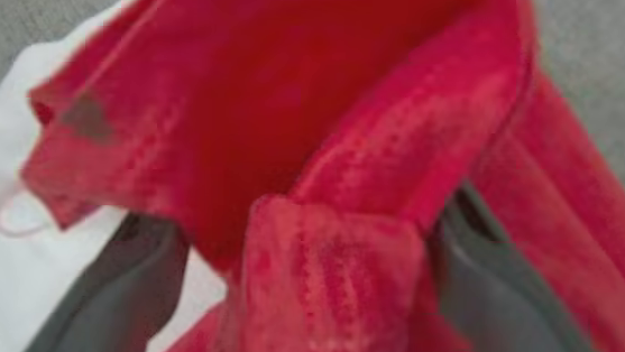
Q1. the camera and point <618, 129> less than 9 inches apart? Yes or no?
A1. yes

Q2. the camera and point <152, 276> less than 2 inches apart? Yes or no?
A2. no

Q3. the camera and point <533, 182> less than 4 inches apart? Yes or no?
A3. no

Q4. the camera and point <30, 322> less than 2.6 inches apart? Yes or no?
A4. no

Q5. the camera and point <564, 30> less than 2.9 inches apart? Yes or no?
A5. no

